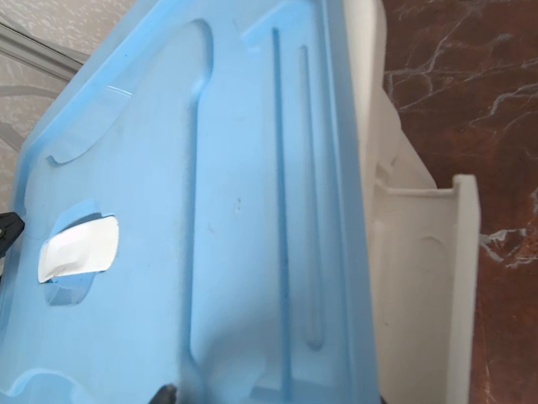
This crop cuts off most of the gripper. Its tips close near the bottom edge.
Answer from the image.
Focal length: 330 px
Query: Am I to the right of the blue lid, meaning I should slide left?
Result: yep
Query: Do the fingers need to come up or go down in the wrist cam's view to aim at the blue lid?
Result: up
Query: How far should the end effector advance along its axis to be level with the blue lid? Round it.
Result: 6 cm
